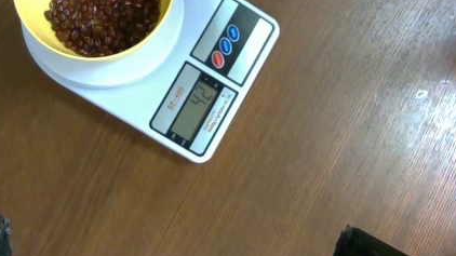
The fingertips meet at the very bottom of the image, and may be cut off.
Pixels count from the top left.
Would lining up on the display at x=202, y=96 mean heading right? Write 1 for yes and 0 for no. 1
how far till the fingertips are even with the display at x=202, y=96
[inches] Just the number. 8.7
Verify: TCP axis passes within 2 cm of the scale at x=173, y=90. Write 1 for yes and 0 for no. 0
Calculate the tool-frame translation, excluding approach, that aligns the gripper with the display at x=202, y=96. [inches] right 0.9, down 1.9
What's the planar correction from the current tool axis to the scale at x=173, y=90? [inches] left 0.1, down 1.6
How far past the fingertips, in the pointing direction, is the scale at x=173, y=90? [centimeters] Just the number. 21.9
